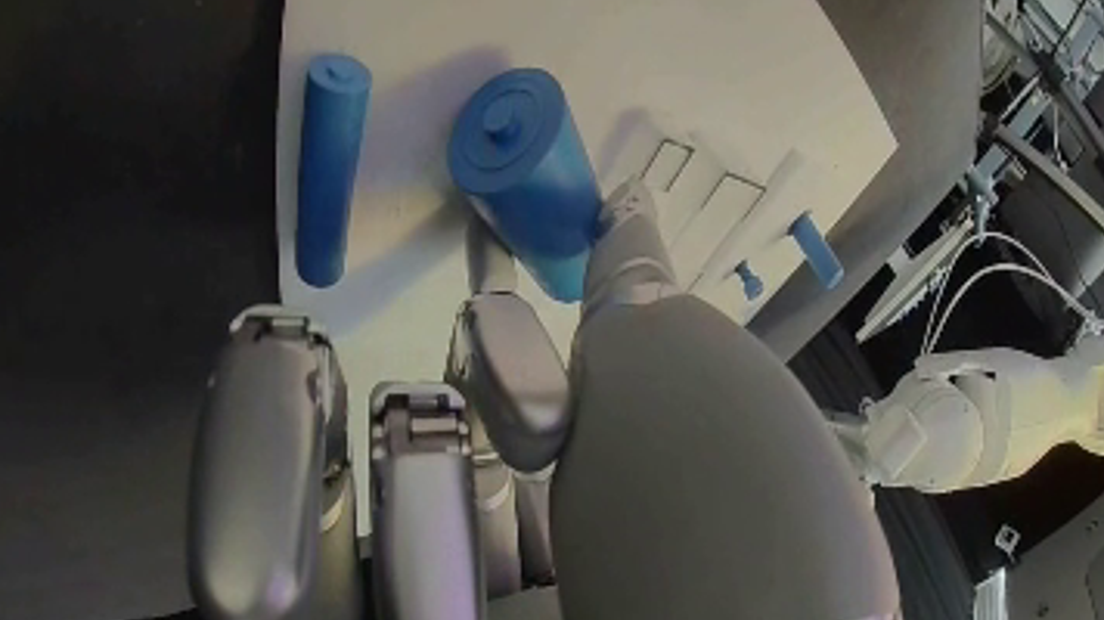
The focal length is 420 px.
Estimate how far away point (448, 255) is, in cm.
14.0
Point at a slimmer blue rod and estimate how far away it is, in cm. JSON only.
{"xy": [330, 162], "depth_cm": 8.1}
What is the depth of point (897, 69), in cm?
20.0
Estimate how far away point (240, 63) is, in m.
0.07
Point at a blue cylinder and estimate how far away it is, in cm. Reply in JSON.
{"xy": [534, 175], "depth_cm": 9.3}
